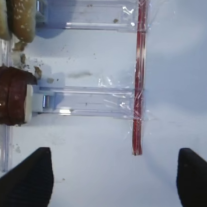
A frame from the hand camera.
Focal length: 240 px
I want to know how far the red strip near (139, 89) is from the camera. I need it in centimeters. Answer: Estimated at 29.1 cm.
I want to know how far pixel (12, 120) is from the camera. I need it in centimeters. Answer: Estimated at 25.7 cm.
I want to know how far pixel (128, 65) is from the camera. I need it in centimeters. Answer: Estimated at 29.1 cm.
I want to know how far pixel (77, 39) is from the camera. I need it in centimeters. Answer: Estimated at 29.5 cm.
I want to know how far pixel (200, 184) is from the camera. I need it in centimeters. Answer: Estimated at 8.9 cm.
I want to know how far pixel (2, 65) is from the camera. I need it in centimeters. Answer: Estimated at 30.4 cm.
